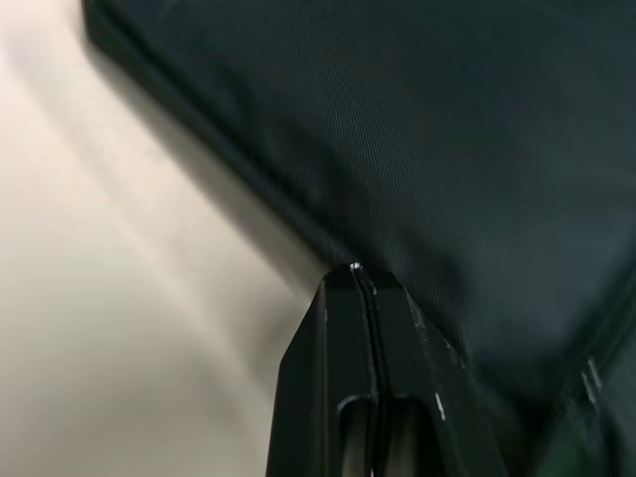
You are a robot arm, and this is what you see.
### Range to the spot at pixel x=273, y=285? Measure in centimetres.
12 centimetres or so.

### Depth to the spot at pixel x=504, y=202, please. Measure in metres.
Maybe 0.10 metres.

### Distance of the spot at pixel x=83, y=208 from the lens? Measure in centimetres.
Roughly 12 centimetres.

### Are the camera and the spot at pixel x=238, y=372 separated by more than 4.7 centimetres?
yes

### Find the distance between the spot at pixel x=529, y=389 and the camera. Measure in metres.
0.08 metres, roughly.

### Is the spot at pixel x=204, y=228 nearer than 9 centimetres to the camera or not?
no

